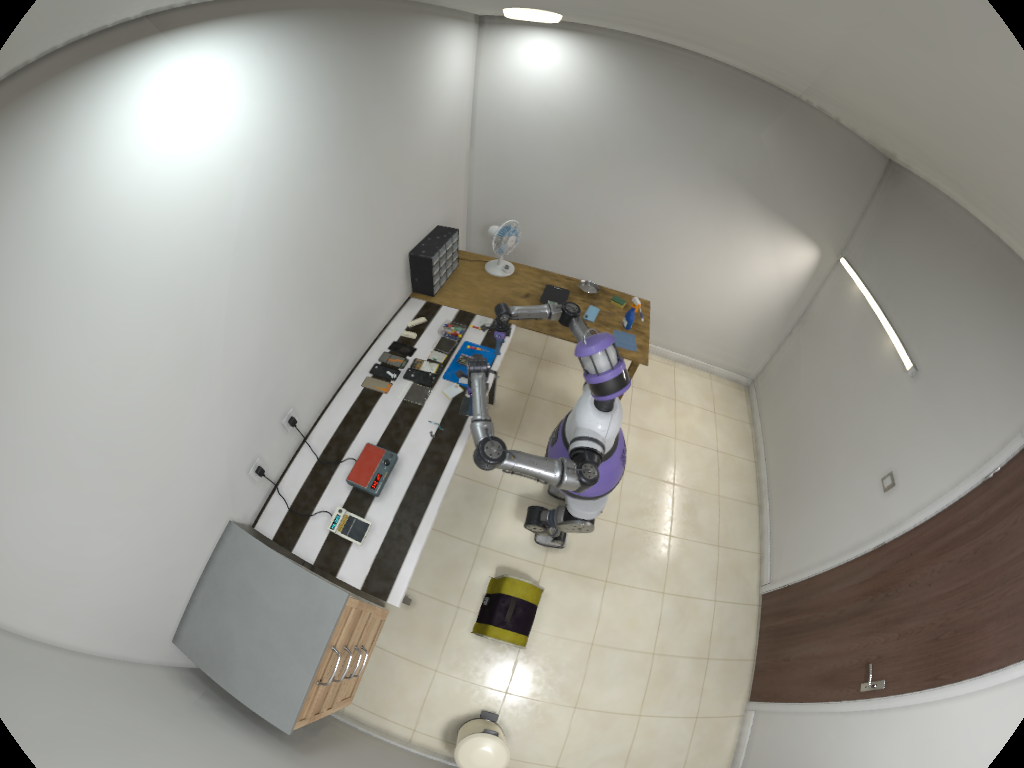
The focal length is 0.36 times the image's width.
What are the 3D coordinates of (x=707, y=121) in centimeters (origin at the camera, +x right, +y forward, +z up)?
(123.6, 168.2, 165.9)

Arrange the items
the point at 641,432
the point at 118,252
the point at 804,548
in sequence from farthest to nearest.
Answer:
the point at 641,432 > the point at 804,548 > the point at 118,252

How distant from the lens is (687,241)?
236.5 cm

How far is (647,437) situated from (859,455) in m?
1.569

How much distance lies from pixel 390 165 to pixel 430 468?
1465 millimetres

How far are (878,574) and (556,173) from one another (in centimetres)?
314.7

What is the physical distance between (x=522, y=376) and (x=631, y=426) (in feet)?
3.075

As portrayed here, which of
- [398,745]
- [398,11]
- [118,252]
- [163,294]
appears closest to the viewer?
[118,252]

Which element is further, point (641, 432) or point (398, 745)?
point (641, 432)

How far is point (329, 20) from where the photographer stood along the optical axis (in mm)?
717

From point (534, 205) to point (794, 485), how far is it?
2807 mm

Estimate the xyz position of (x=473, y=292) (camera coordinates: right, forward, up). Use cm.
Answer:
(-24.9, 232.4, 59.1)

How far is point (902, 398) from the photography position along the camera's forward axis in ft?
3.846

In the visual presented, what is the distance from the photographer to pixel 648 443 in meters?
2.619

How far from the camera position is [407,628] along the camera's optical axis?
5.511 feet

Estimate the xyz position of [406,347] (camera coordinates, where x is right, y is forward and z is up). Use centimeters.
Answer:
(-58.1, 196.8, 20.1)

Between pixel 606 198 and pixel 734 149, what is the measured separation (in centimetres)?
99.4

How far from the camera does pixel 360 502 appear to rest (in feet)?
4.596

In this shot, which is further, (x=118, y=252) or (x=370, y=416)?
(x=370, y=416)

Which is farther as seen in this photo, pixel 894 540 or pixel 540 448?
pixel 540 448

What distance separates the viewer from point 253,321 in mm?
1066

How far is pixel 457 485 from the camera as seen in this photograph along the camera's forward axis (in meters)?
2.282

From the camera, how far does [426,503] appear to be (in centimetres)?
143.9
